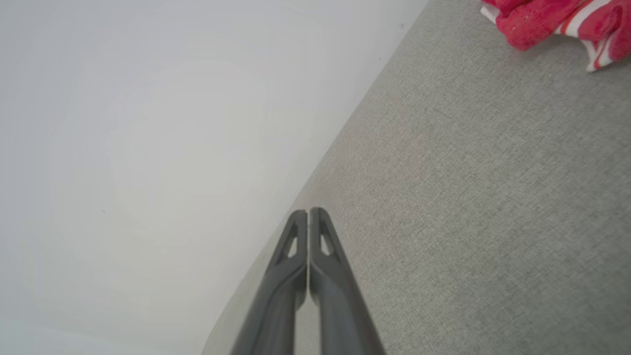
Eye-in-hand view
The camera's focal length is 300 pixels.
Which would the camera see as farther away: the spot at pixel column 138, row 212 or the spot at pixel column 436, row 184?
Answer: the spot at pixel column 138, row 212
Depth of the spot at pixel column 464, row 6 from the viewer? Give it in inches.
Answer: The depth is 11.3 inches.
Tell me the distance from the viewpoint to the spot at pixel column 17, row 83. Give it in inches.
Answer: Its depth is about 19.8 inches.
